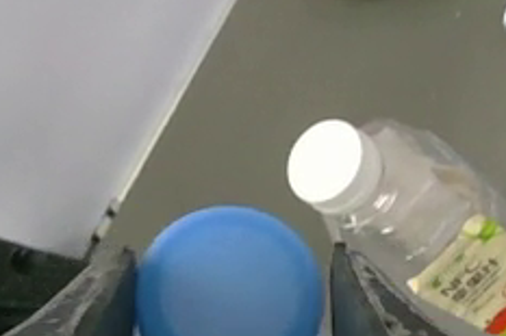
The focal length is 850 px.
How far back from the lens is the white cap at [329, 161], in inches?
15 inches
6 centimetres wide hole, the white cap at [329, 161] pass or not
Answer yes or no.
yes
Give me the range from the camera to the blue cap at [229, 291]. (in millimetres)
140 millimetres
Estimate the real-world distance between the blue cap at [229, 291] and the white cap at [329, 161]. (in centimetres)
24 centimetres
